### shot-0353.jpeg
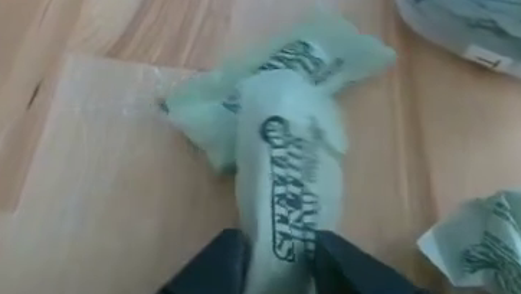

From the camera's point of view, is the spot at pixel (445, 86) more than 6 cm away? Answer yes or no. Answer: Yes
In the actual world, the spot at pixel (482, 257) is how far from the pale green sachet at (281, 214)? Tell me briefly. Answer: About 4.1 cm, straight-line.
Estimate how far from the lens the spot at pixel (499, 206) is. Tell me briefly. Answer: 9.5 cm from the camera.
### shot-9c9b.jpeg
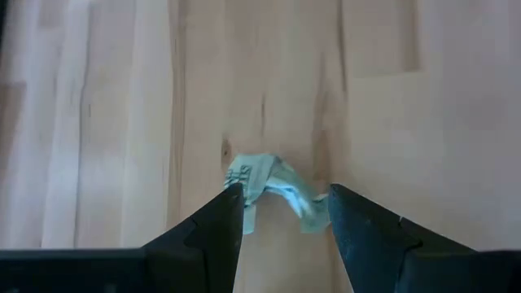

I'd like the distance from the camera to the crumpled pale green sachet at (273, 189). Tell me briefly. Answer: Estimated at 16.5 cm.
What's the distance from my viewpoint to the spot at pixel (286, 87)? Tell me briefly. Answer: 18.2 cm from the camera.
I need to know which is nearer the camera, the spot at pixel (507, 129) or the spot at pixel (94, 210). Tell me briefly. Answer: That's the spot at pixel (507, 129).
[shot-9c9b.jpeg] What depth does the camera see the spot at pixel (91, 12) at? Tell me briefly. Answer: 25.4 cm, roughly.
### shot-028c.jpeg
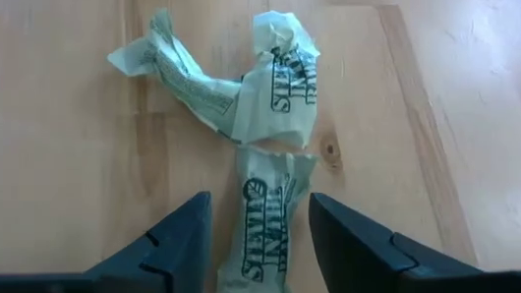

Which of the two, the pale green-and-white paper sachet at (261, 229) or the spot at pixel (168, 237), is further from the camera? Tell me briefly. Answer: Looks like the pale green-and-white paper sachet at (261, 229).
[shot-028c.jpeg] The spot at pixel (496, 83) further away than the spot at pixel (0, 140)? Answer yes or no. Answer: Yes
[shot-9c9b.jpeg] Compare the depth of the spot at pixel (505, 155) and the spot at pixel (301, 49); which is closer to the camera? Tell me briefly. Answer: The spot at pixel (505, 155) is nearer the lens.
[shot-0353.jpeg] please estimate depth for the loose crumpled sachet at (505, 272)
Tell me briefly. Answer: Close to 9.2 cm.
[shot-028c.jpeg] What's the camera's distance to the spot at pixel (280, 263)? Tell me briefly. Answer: About 9.9 cm from the camera.
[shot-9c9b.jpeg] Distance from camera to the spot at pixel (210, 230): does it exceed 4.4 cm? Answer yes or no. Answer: Yes
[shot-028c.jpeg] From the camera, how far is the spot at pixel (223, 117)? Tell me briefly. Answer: 11.0 cm.
